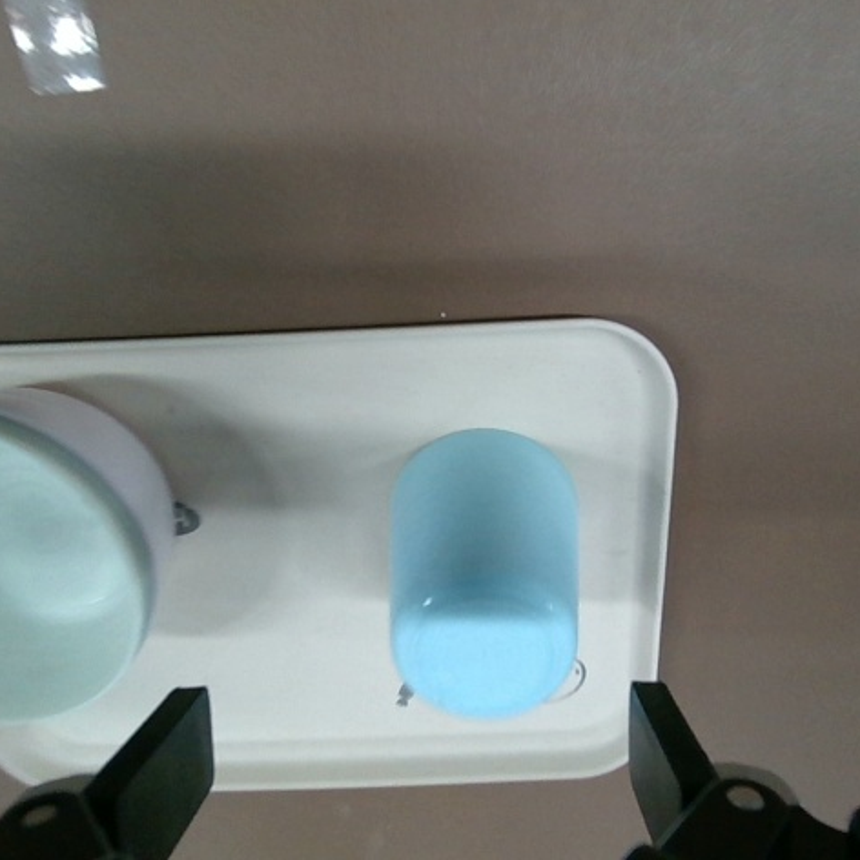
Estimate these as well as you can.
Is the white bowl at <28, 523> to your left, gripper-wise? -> Yes
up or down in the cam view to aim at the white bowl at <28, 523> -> Up
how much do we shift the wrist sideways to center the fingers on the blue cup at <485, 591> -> Right 15 millimeters
